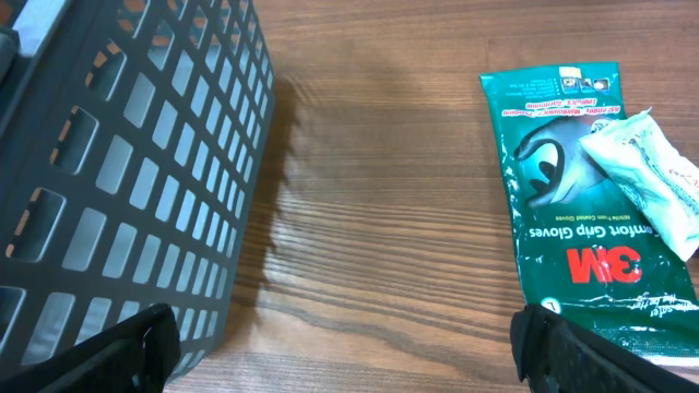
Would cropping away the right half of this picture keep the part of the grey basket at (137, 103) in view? Yes
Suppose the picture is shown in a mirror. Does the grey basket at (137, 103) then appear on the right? Yes
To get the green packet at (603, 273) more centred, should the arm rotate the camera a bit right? Yes
